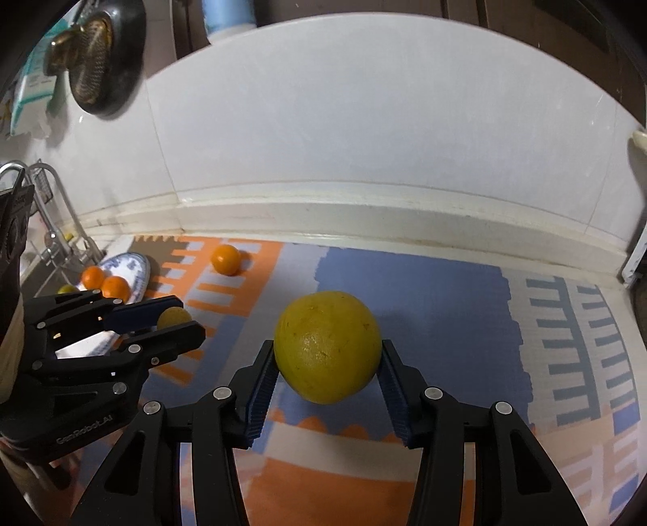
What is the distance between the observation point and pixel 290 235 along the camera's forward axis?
0.944 feet

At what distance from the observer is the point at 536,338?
15.7 cm

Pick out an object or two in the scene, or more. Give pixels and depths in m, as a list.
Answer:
- large yellow citrus (328,346): 0.086 m

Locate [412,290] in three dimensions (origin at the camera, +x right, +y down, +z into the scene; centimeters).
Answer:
(7.6, 1.1, 21.3)

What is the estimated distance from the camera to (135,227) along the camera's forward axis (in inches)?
14.09

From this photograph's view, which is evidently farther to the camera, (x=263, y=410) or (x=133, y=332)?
(x=133, y=332)

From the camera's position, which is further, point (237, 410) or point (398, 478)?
point (398, 478)

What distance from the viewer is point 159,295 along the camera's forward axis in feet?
0.774

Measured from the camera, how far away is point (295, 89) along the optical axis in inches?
7.40

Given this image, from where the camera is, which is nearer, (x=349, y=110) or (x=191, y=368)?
(x=191, y=368)

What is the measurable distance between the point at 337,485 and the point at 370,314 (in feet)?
0.350

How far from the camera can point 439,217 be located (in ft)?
0.774

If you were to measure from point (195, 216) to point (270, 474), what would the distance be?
1.065ft

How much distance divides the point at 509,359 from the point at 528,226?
0.519ft

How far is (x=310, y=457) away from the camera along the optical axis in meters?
0.122

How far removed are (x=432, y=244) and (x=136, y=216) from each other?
467 mm

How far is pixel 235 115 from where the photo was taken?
0.708 feet

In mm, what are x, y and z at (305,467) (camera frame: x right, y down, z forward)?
(-13, 113, 118)
